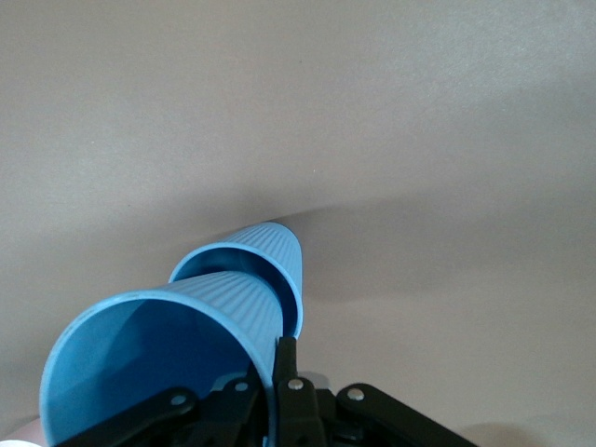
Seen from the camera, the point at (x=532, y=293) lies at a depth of 295 millimetres.
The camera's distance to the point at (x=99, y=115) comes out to 298 millimetres.
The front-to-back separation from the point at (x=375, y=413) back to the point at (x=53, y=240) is 235 millimetres.
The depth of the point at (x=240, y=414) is 99 millimetres.
